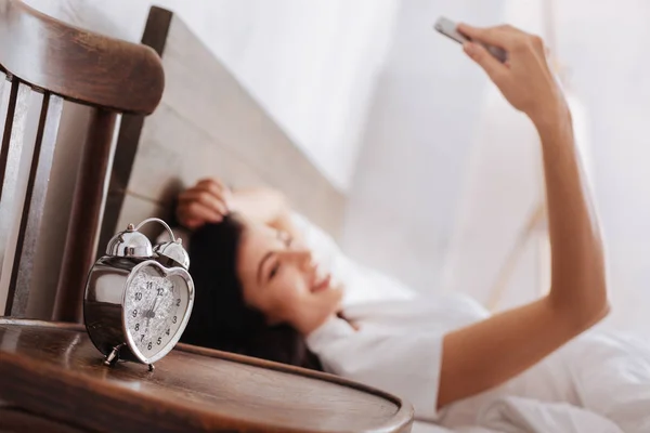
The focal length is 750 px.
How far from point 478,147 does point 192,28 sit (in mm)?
2005

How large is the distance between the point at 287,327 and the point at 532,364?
395mm

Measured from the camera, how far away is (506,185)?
3139 millimetres

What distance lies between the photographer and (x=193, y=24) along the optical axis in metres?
1.37

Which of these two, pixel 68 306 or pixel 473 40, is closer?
pixel 68 306

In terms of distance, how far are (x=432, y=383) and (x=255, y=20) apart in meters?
0.96

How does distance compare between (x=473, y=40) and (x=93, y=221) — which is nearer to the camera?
(x=93, y=221)

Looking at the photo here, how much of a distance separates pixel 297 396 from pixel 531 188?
2584 millimetres

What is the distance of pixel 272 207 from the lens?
1.56 m

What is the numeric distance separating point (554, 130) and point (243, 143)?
28.0 inches

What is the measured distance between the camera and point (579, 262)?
3.65 feet

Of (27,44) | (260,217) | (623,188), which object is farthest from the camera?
(623,188)

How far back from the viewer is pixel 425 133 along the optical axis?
3.11 metres

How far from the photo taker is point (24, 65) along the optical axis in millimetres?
791

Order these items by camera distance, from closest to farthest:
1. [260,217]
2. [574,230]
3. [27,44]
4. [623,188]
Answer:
[27,44] → [574,230] → [260,217] → [623,188]

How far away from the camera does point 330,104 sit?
2564mm

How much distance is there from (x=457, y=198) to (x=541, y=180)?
33 cm

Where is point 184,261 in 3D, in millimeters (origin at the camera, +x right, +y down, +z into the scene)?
(-140, 45, 747)

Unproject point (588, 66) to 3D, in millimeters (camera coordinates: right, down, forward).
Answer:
(1094, -622, 3104)

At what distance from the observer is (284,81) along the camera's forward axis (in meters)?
2.02

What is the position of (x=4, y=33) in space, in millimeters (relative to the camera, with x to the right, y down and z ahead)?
(-323, -185, 754)

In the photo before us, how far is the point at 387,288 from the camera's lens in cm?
206
